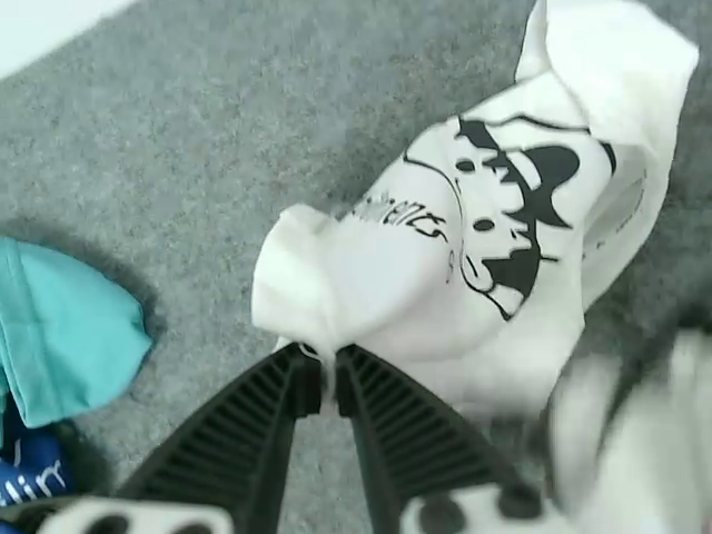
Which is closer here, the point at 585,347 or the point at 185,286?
the point at 585,347

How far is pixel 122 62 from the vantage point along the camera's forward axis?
0.35 meters

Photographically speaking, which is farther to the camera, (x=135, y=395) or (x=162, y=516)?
(x=135, y=395)

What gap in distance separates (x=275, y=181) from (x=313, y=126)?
0.143 ft

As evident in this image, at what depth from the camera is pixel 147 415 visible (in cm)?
30.0

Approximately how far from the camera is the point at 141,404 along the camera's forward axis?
0.30 metres

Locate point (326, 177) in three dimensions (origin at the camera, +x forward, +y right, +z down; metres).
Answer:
(0.315, -0.018, -0.057)

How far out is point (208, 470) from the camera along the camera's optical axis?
0.09 meters

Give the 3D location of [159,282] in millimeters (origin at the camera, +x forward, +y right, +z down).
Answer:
(315, -123, 8)

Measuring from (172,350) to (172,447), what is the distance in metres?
0.23

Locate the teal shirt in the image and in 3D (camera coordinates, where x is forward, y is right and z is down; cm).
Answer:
(57, 334), at (28.6, -16.9, 3.7)

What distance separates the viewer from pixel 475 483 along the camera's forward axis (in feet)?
0.27

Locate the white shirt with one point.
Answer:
[501, 223]

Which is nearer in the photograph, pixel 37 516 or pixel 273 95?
pixel 37 516

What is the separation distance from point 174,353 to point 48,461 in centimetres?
8.6

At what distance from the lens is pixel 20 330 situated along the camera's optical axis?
0.917ft

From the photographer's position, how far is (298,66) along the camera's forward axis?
1.089ft

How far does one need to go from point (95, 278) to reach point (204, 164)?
97 millimetres

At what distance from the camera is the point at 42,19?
0.34 meters
